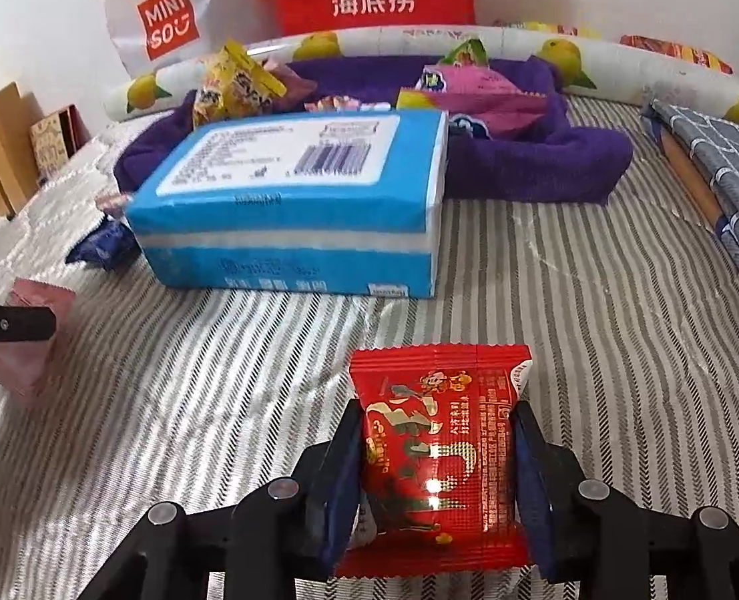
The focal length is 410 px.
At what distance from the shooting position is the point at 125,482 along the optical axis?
143 millimetres

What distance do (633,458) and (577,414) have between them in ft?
0.097

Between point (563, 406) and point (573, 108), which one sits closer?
point (563, 406)

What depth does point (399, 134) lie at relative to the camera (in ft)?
0.592

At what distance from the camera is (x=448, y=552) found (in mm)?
90

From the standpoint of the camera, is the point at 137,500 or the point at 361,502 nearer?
the point at 361,502

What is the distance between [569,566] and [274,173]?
6.75 inches

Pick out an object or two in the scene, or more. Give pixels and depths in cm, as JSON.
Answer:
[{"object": "blue tissue pack", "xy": [296, 207], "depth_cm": 16.3}, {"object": "red snack packet", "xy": [440, 454], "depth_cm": 9.8}]

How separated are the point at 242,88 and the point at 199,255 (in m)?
0.174

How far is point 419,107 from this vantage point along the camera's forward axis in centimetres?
25.2

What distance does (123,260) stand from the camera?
0.246 meters

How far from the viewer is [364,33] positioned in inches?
14.15

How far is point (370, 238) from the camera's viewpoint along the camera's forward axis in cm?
16.7

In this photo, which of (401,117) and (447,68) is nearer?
(401,117)

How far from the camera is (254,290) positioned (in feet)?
0.685

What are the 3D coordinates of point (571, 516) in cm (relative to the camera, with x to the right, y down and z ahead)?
(3.8, 4.3, 6.5)

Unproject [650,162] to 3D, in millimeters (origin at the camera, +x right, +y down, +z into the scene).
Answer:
(223, -116, 263)

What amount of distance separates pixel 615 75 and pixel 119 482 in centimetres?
50.7
